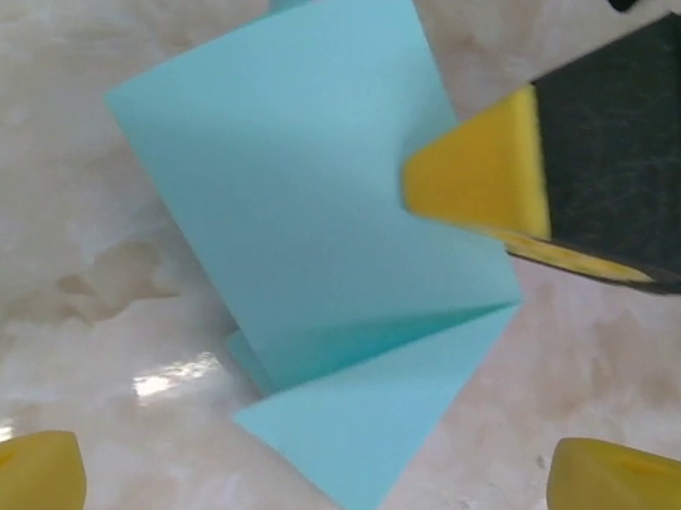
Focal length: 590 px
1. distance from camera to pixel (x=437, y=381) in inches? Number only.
6.3
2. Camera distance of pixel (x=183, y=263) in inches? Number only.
9.3
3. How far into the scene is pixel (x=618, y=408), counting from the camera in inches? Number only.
12.1
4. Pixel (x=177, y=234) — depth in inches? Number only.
9.4
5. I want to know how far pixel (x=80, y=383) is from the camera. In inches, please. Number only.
8.4
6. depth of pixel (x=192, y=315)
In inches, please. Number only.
9.2
